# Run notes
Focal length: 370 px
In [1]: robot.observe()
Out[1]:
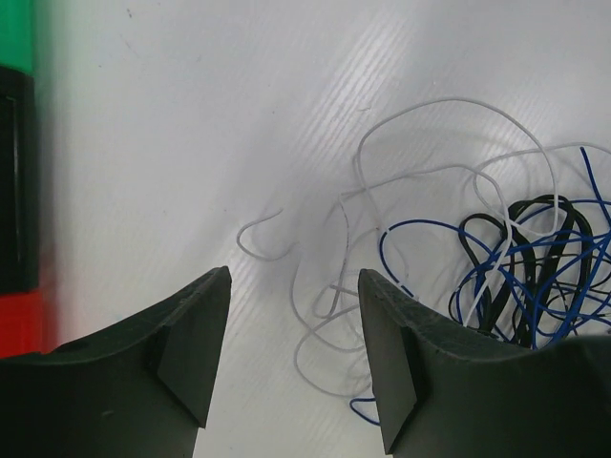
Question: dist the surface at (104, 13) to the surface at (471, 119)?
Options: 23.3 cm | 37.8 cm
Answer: 23.3 cm

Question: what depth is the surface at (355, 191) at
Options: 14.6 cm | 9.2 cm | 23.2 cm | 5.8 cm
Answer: 23.2 cm

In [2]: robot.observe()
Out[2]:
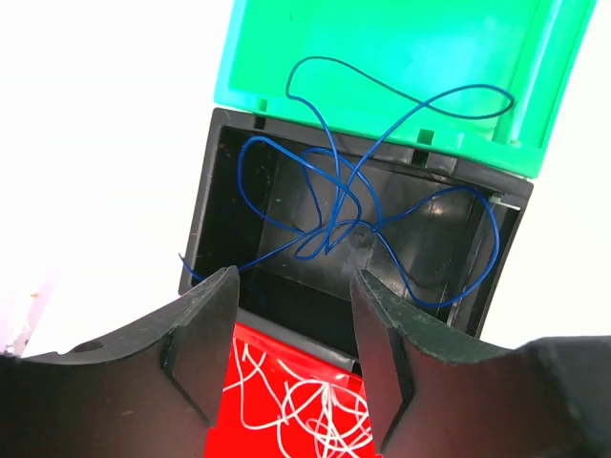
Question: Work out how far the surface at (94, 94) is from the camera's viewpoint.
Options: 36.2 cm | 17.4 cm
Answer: 36.2 cm

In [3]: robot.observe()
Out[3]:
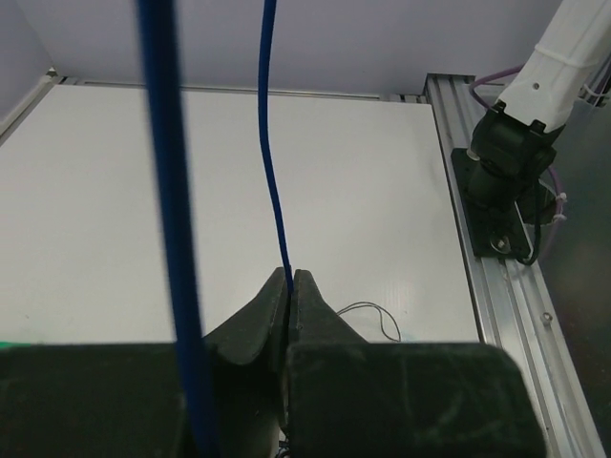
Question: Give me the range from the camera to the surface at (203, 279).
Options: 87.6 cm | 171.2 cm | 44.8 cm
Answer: 44.8 cm

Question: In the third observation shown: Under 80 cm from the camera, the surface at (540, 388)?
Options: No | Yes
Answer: Yes

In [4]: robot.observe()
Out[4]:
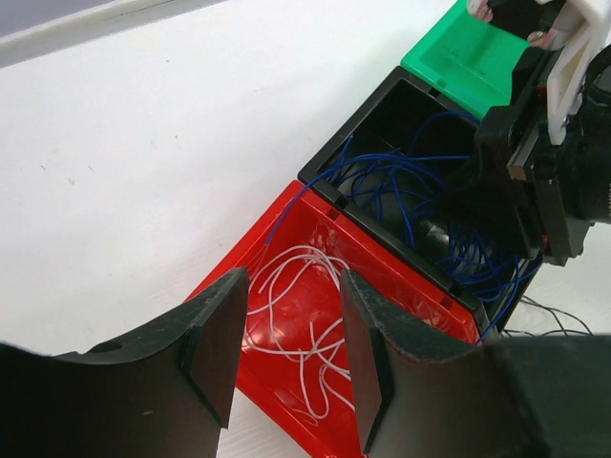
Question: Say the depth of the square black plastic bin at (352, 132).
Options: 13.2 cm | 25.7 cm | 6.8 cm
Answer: 25.7 cm

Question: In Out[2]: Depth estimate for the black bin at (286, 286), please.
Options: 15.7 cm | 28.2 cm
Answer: 28.2 cm

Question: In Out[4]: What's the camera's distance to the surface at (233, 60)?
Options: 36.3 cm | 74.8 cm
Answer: 36.3 cm

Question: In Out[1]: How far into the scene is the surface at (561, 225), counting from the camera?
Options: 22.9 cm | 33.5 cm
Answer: 22.9 cm

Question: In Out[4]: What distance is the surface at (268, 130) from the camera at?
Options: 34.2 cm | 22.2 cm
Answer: 34.2 cm

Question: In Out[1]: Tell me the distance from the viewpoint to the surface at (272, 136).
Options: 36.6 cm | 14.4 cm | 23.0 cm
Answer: 23.0 cm

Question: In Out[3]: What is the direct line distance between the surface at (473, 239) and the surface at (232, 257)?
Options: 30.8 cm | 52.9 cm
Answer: 30.8 cm

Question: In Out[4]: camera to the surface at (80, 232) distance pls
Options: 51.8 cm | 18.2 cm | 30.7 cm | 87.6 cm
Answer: 30.7 cm

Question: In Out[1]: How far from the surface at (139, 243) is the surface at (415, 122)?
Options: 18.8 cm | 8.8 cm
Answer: 18.8 cm

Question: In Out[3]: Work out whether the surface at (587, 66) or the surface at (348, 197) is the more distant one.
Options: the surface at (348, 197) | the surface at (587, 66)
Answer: the surface at (348, 197)

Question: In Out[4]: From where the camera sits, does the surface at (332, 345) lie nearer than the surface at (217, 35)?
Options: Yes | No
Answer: Yes

